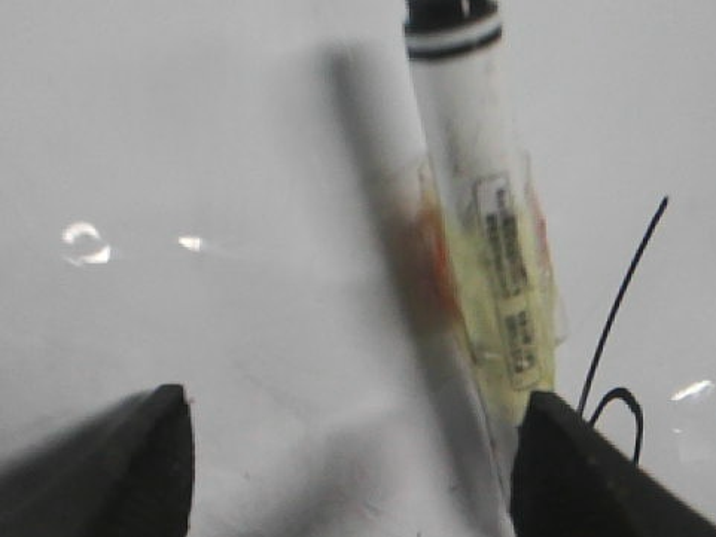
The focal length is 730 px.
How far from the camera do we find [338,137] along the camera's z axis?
5.40 inches

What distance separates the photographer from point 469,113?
0.12 metres

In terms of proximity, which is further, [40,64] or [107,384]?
[107,384]

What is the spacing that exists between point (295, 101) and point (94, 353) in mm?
56

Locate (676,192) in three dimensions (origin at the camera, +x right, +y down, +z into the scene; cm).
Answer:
(8.2, -2.0, 19.0)

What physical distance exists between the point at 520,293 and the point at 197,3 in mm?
76

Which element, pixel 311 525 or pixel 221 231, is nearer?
pixel 221 231

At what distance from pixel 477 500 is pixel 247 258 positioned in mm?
90

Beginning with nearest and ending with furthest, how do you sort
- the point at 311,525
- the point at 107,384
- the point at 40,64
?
the point at 40,64 < the point at 107,384 < the point at 311,525

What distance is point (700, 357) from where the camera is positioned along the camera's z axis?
0.709 ft

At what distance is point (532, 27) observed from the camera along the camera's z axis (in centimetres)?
15.1

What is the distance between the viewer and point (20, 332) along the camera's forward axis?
0.12m

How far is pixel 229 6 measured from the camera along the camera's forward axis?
12.0cm

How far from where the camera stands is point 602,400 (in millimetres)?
198

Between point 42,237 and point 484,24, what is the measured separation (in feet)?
0.26

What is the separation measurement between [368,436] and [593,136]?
0.09 m

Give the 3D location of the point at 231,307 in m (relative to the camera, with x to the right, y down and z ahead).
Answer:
(-0.023, 0.007, 0.137)

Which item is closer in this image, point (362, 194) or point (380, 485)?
point (362, 194)

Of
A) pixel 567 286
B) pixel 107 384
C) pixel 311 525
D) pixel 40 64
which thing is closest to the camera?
pixel 40 64

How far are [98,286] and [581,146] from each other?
0.11 meters

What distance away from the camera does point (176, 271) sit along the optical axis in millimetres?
130

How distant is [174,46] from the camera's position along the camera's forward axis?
0.386 feet

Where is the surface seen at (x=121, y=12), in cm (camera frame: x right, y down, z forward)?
(-3.6, -3.9, 11.2)
